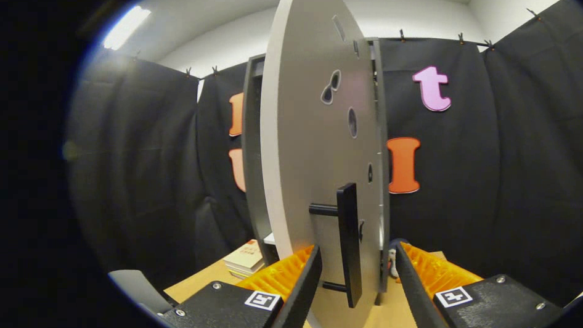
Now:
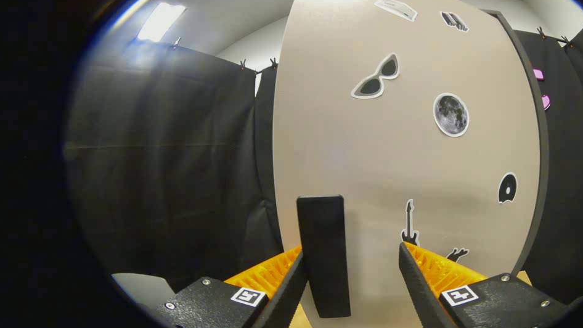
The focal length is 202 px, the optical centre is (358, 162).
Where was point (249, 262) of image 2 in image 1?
[204, 255]
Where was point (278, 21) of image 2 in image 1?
[218, 28]
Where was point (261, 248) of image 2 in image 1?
[211, 240]
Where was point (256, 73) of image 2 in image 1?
[198, 80]
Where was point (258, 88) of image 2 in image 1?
[200, 94]
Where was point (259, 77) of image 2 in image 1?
[202, 84]
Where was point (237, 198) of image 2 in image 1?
[185, 195]
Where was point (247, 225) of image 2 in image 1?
[195, 219]
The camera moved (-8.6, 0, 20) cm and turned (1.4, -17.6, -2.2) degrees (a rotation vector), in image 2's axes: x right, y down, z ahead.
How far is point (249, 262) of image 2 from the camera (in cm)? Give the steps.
In image 1: (204, 255)
Lens distortion: too large to triangulate
Estimated depth ~ 85.8 cm
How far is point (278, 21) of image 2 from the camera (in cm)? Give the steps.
In image 1: (218, 28)
Lens distortion: too large to triangulate
Estimated depth ~ 145.3 cm
